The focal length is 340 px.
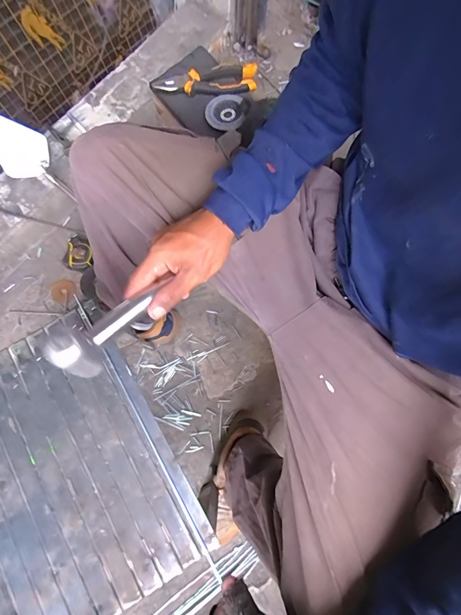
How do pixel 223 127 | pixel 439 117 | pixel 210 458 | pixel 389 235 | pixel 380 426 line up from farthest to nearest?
pixel 210 458, pixel 223 127, pixel 380 426, pixel 389 235, pixel 439 117

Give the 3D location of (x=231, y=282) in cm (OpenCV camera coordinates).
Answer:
(0.1, -3.2, 42.8)

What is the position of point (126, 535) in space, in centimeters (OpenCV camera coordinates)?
(-12.2, 26.8, 39.6)

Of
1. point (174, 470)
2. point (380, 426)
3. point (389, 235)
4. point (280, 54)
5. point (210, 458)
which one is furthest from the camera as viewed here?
point (280, 54)

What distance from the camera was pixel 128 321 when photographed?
0.367 metres

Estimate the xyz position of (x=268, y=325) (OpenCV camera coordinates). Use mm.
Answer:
(48, 22, 424)

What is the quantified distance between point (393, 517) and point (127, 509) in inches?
11.62

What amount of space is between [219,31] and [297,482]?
116.2cm

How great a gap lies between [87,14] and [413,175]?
1047 mm

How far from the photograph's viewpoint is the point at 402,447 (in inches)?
14.19

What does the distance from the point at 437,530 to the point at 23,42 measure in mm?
1203

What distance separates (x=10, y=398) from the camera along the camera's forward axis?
1.434 ft

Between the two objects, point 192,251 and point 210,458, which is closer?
point 192,251

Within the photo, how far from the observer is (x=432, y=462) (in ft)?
1.181

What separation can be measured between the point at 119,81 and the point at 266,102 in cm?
56.3

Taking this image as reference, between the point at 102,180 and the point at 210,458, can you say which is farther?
the point at 210,458

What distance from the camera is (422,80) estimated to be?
22.9 centimetres

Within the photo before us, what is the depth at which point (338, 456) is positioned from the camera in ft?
1.194

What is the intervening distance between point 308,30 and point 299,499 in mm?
1272

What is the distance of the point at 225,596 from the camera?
0.367 metres

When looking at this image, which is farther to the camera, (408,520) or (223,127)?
(223,127)

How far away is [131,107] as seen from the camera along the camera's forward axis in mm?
908

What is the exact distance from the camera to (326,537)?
0.338m
